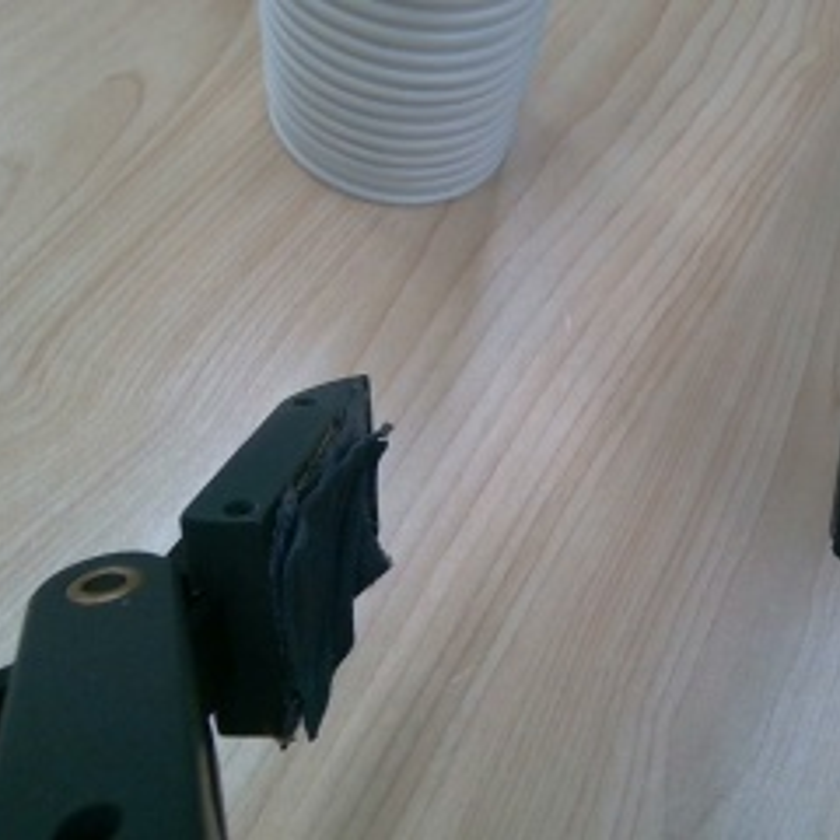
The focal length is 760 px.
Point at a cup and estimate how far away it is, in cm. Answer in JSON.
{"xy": [393, 75], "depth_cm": 17.5}
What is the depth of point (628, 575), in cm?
18.3
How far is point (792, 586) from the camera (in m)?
0.191
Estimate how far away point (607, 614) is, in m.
0.177
